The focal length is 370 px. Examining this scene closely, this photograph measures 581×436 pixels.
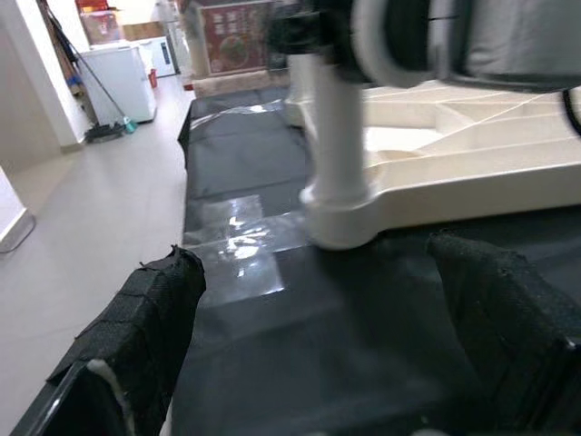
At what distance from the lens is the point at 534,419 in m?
0.06

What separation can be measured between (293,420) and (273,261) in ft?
0.40

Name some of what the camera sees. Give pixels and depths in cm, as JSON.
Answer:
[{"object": "socket", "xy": [340, 213], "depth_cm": 25.3}]

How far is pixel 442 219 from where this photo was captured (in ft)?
0.93

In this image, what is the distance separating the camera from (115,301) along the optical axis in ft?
0.24

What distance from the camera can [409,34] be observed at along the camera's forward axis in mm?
159

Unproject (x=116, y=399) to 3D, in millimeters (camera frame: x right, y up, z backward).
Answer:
(-30, -31, -62)

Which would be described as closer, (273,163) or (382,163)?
(382,163)

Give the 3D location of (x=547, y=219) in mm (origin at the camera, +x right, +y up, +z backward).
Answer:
(193, -2, -280)

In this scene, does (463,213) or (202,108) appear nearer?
(463,213)

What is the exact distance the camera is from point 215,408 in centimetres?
18.0

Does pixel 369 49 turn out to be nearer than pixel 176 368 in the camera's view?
No

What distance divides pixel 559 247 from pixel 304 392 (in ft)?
0.66

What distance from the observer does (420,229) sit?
289mm

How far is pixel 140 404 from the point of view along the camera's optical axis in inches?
2.63

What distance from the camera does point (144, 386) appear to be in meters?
0.07

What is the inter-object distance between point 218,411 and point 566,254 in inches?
9.38

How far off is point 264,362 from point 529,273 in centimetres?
15.5
